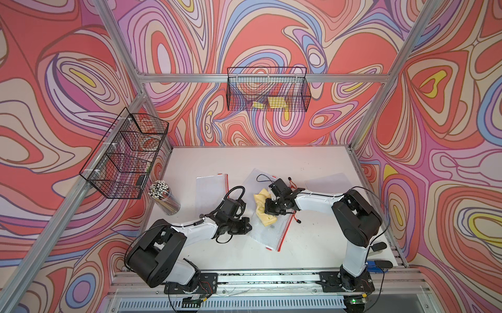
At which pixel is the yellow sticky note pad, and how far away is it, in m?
(275, 101), 0.915 m
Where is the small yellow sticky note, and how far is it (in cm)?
(257, 104), 83.9 cm
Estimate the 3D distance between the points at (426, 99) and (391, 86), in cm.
23.0
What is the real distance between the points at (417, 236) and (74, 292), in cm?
124.0
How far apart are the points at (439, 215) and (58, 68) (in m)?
1.319
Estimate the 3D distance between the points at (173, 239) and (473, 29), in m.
1.045
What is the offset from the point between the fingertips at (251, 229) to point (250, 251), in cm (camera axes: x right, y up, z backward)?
-0.5, -8.1, 4.0
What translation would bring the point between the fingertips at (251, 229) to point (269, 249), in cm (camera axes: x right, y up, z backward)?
7.8, -7.1, 4.3
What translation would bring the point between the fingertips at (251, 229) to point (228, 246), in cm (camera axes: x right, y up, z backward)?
-10.3, -6.4, 3.1
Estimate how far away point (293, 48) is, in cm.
84.3
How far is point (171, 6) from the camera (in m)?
0.726
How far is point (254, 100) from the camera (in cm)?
103.2
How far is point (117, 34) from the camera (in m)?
0.760
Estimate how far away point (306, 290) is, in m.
0.741
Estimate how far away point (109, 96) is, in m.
0.754
